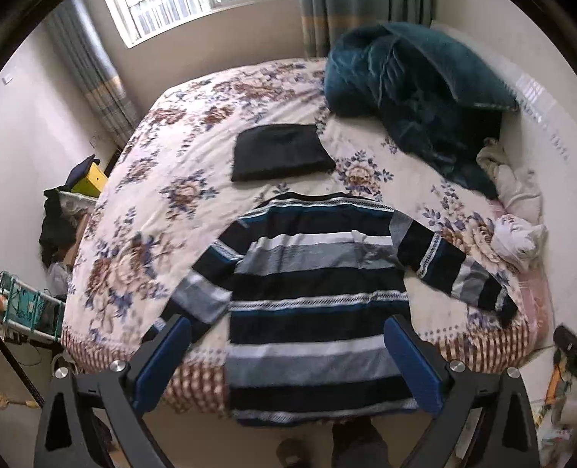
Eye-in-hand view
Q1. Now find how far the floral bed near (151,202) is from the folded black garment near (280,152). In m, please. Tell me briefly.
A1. approx 0.483m

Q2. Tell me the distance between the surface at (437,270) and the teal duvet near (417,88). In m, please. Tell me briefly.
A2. roughly 0.684m

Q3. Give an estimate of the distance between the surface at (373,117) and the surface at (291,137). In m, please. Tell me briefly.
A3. Looks like 0.369m.

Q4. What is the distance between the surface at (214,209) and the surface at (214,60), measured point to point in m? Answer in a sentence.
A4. I'd say 1.424m.

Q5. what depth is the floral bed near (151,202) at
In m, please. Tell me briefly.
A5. 0.721m from the camera.

